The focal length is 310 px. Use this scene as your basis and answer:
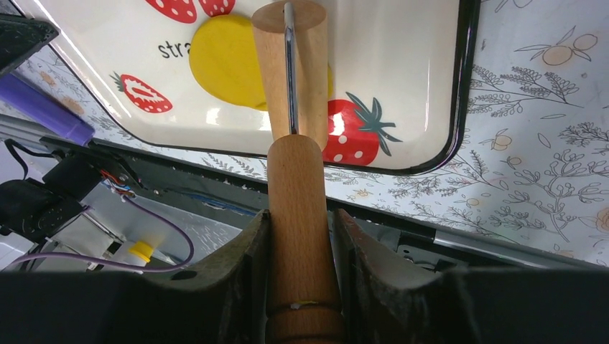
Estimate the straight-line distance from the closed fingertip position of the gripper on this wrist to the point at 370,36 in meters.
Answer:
0.109

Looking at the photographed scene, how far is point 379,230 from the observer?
13.21 inches

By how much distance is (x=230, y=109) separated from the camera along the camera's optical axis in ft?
0.903

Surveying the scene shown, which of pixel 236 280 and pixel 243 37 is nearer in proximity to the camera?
pixel 236 280

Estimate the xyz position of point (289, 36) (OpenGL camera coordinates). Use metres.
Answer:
(-0.008, 0.067, -0.148)

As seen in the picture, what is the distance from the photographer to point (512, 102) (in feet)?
0.583

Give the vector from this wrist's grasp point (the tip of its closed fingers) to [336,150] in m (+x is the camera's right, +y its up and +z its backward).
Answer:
(0.025, 0.039, -0.107)

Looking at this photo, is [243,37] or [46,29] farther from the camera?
[46,29]

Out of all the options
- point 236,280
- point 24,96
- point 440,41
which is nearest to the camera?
point 236,280

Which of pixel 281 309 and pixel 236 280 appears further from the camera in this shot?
pixel 281 309

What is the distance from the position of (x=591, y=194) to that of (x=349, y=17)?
0.645 ft

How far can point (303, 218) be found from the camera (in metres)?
0.126

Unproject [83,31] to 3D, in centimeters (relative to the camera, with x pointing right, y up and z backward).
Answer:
(-19.8, 12.8, -27.2)

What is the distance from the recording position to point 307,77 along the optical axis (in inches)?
6.62

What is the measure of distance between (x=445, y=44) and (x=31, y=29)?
13.29 inches

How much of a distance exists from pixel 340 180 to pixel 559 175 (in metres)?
0.166

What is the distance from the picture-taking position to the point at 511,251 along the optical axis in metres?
0.280

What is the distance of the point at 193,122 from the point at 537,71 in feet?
0.926

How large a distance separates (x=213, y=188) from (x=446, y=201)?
0.291m

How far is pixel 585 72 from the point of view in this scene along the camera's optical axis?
0.153 metres

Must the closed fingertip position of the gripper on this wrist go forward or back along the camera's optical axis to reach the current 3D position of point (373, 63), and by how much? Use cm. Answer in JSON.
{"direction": "forward", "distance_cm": 4.0}

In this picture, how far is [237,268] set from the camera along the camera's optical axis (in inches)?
3.08

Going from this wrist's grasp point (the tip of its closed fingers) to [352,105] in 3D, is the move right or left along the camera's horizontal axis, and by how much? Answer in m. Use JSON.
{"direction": "right", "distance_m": 0.033}

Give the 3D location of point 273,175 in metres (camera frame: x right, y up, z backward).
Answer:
(-0.016, 0.000, -0.144)

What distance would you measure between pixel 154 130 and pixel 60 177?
242 millimetres

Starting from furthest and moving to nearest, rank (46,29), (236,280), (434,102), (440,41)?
(46,29)
(434,102)
(440,41)
(236,280)

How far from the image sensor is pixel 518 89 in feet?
0.562
